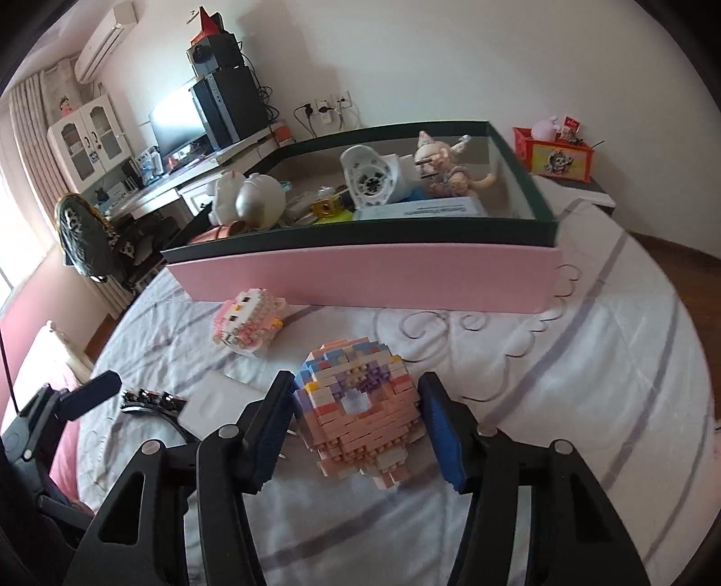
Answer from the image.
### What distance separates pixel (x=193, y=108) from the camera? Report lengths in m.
about 0.994 meters

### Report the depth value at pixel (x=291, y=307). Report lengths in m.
about 0.186 meters

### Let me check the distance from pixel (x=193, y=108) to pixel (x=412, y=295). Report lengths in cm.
about 161.7 centimeters

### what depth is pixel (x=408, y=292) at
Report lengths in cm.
about 15.0 centimeters

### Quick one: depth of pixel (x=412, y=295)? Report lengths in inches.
about 5.9 inches

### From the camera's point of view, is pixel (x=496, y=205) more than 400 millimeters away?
no

